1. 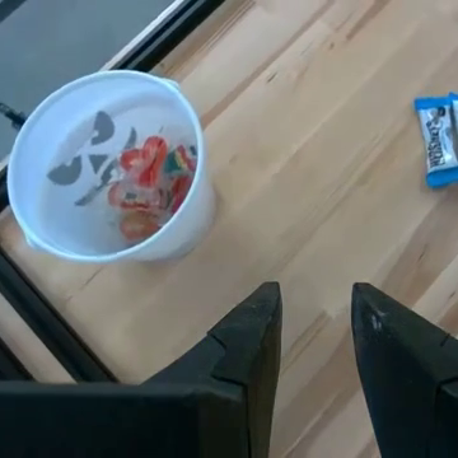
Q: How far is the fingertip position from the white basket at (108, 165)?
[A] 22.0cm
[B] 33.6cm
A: B
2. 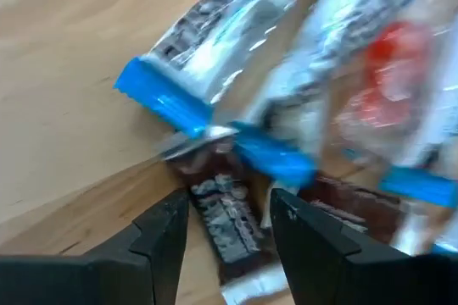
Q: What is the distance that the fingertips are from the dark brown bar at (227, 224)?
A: 0.9cm
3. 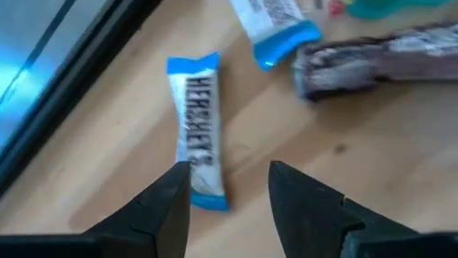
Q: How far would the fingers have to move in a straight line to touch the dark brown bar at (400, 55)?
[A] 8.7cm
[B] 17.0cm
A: A
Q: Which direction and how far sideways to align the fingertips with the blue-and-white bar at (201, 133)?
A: 1.4cm to the left
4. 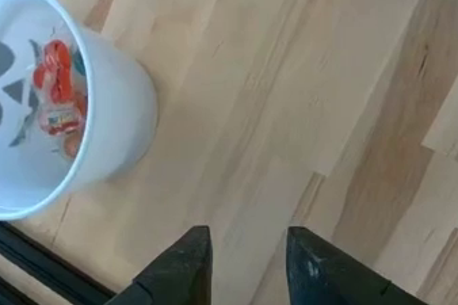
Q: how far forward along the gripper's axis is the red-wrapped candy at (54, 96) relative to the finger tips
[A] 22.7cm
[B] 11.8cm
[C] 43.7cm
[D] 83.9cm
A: A
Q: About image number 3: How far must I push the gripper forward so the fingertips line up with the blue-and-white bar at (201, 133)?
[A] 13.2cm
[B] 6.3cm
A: B
